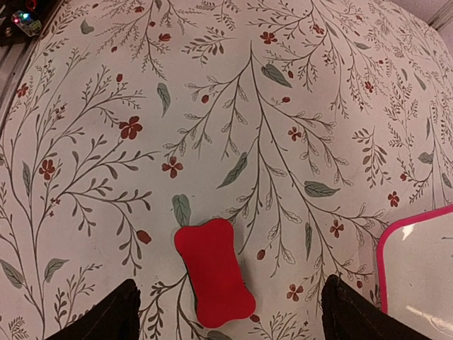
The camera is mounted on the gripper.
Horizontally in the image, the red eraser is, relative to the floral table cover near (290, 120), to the left.
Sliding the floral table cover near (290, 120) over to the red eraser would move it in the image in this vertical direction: down.
